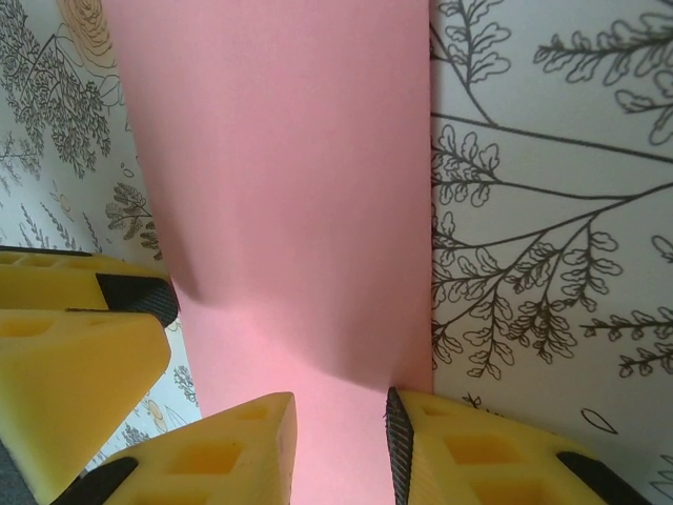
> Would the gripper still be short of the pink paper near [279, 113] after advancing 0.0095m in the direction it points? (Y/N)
Y
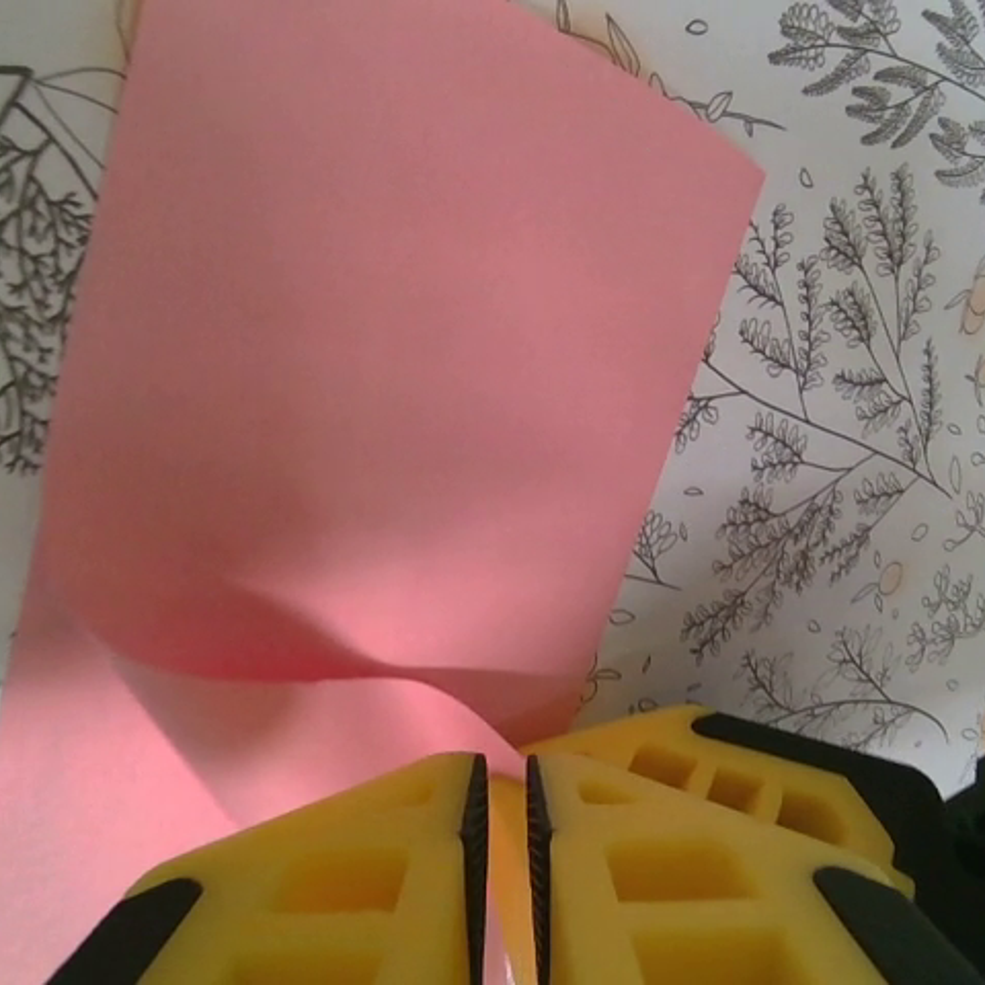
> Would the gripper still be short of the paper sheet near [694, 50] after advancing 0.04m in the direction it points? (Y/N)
Y
